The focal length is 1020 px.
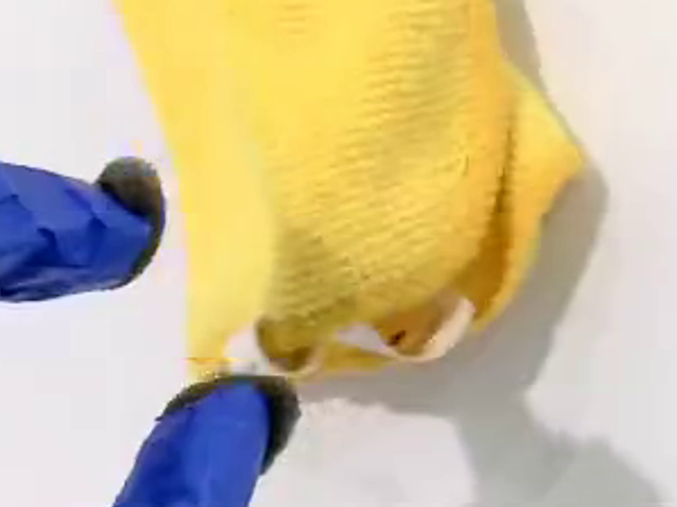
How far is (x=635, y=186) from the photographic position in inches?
7.07

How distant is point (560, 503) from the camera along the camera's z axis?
191mm

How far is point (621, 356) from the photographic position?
182 millimetres

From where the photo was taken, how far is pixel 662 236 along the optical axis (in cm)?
17.7

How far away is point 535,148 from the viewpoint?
17.2 cm

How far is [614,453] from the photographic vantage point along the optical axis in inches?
7.25

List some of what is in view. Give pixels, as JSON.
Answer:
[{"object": "white tag", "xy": [367, 338]}, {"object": "towel", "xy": [300, 39]}]

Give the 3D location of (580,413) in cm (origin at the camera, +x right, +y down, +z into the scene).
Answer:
(4.4, 2.9, 18.7)

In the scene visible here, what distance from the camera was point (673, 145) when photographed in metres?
0.175

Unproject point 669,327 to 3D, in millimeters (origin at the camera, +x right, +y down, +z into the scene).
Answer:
(57, 13, 177)

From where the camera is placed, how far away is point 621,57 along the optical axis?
0.180 meters
